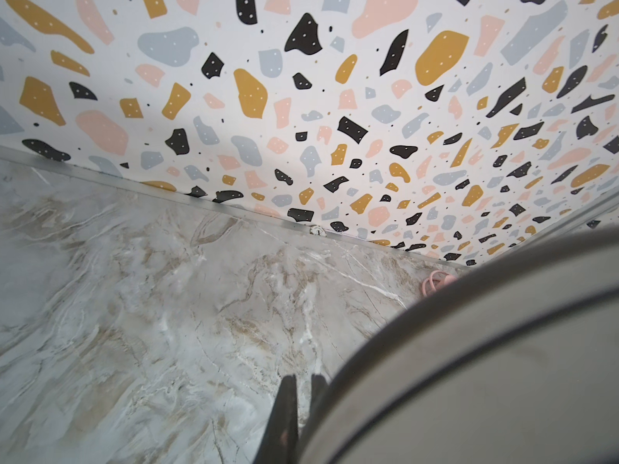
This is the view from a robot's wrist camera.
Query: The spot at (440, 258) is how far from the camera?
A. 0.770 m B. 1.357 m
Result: A
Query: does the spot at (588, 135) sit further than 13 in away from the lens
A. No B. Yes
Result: B
